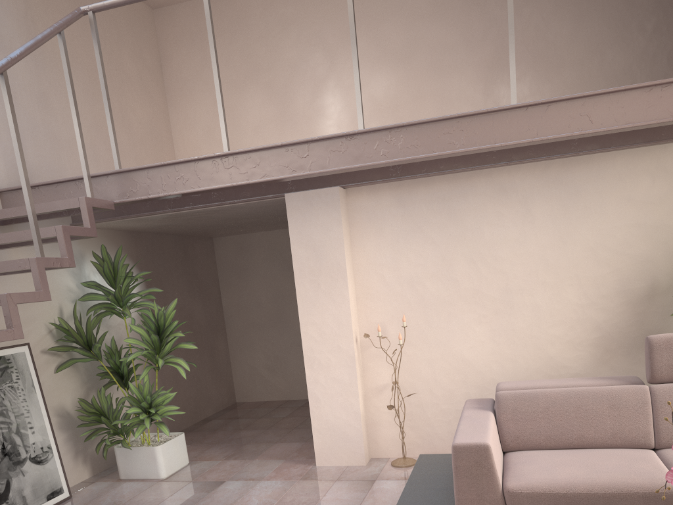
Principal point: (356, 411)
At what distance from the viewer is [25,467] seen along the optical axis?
13.5 ft

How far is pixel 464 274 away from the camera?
422 centimetres

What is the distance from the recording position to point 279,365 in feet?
24.0

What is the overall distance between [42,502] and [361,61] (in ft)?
15.9

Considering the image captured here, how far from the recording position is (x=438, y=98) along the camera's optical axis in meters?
5.64

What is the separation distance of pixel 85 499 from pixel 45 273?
1796 millimetres

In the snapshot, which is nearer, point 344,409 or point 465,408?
point 465,408

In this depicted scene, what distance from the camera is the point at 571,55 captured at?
530cm

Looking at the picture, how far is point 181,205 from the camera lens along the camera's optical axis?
4594 millimetres

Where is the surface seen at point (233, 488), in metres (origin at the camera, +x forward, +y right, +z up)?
(4.33, -0.89, -0.56)

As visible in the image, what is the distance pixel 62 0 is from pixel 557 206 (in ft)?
14.1

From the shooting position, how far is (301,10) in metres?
5.75

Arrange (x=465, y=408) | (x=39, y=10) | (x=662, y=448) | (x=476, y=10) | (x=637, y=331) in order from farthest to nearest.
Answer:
(x=476, y=10), (x=39, y=10), (x=637, y=331), (x=465, y=408), (x=662, y=448)

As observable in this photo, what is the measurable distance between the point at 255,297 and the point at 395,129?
4.03 meters

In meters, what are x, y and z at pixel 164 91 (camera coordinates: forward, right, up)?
(6.25, -2.01, 3.35)

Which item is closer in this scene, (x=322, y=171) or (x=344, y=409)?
(x=322, y=171)

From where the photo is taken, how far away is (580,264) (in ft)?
13.2

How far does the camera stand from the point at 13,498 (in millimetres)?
3983

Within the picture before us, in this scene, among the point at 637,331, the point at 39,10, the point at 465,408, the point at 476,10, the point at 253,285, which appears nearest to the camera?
the point at 465,408

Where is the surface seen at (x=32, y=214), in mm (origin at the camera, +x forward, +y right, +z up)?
(3282, -1786, 1085)

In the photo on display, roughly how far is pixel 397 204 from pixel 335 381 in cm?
134

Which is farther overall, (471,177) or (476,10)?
(476,10)

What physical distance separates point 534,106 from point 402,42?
3.03 metres
